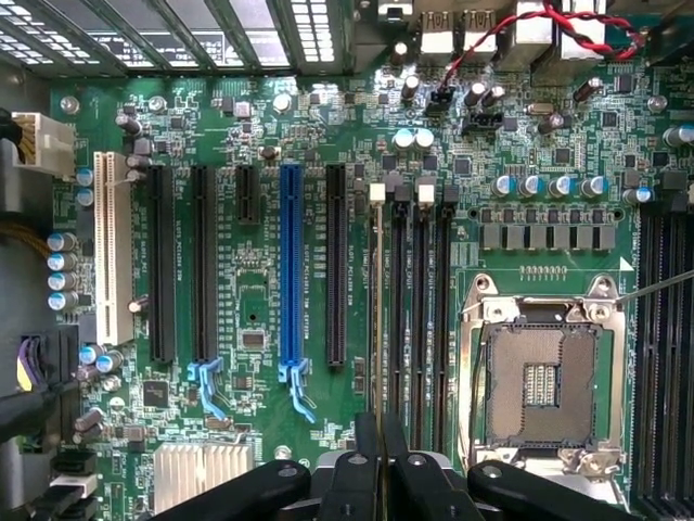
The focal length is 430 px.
(1) How far away from the viewer does the surface at column 215, row 81 sit in centimeters? No need to be exact. Tell me briefly.
Solution: Approximately 20 centimetres.
(2) Where along the depth axis is the surface at column 407, row 223, counting from the camera in centimeters? No need to be exact. Tell me briefly.
Solution: Maybe 20 centimetres.
(3) Taking the surface at column 225, row 21 as the reference, how far behind it is the socket @ column 542, row 380 in depth in centimeters? No need to be exact. Answer in a sentence.
Solution: The socket @ column 542, row 380 sits 5 centimetres further back.
